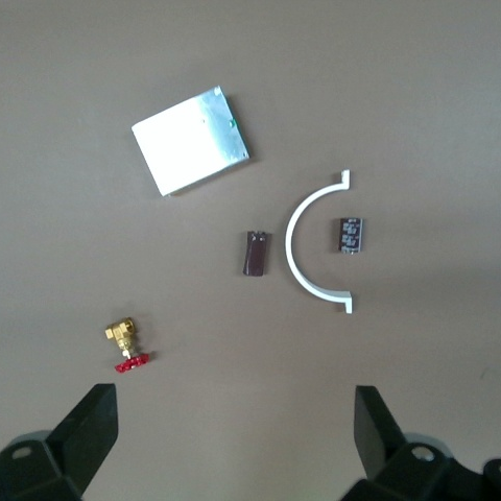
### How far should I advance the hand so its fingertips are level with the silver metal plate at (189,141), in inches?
About 15.3 in.

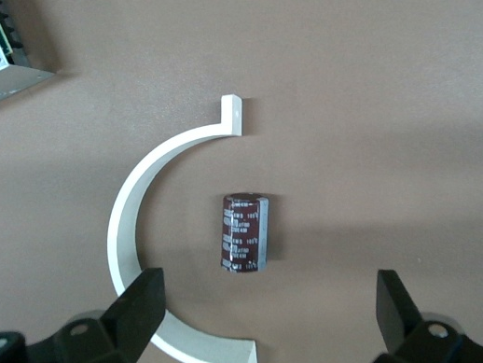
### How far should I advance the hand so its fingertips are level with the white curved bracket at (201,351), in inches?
About 2.9 in.

